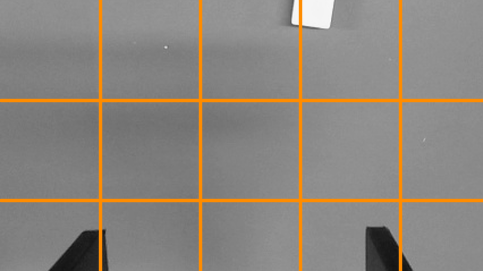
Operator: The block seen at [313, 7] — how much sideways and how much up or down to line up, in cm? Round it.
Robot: I'd say 8 centimetres to the right and 10 centimetres up.
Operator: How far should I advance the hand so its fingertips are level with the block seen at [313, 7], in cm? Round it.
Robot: Close to 41 centimetres.
